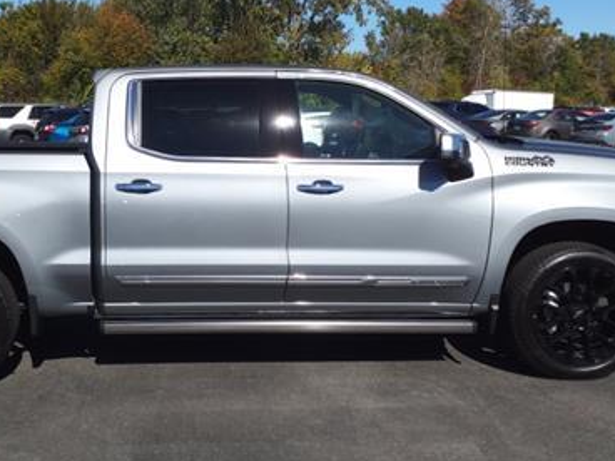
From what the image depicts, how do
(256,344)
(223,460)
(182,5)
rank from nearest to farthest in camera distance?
(223,460) → (256,344) → (182,5)

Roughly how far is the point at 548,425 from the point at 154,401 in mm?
2132

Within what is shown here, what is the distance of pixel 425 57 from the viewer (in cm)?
6824

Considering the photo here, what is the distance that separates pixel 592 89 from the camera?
269ft

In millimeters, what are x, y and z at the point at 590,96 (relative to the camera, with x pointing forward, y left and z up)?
(81336, -27741, 13347)

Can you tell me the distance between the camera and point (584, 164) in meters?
4.94

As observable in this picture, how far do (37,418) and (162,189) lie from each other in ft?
4.72

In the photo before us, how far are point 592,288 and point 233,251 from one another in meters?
2.17

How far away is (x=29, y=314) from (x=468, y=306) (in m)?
2.63

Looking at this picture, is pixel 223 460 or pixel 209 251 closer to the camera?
pixel 223 460

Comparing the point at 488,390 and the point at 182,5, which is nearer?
the point at 488,390

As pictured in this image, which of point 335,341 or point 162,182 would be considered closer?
point 162,182

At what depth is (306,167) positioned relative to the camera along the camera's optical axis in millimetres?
4630

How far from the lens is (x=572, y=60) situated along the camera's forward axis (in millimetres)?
81394

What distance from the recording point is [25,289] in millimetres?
4652

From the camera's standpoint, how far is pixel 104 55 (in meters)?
42.8

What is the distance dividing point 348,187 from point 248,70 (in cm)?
97

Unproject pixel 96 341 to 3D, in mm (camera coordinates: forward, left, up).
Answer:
(5586, 1513, -797)

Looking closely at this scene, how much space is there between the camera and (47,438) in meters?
4.00

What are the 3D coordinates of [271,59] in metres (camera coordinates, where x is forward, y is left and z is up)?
(44.58, 2.04, 9.70)

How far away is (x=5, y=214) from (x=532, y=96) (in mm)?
61113

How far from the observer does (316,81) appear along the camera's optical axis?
483cm

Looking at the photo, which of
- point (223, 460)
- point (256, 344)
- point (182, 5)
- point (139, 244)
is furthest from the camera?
point (182, 5)
